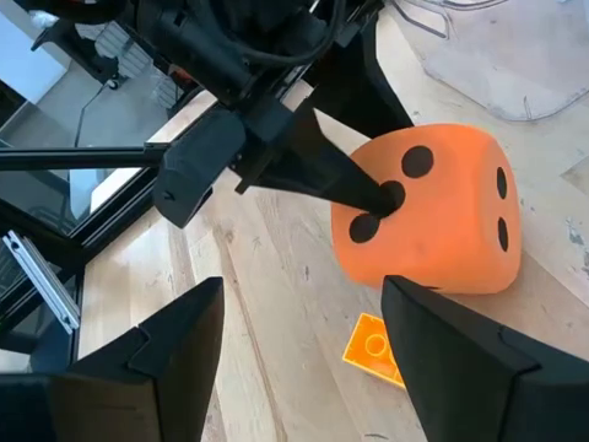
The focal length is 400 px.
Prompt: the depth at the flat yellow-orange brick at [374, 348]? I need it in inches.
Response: 9.6 inches, roughly.

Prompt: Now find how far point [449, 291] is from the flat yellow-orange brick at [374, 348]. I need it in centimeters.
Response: About 5.7 centimeters.

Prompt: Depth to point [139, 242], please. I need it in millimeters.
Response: Close to 504 millimeters.

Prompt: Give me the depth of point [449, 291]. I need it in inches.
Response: Point [449, 291] sits about 8.7 inches away.

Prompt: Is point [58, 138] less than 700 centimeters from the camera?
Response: Yes.

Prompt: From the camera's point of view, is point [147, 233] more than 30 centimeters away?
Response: Yes.

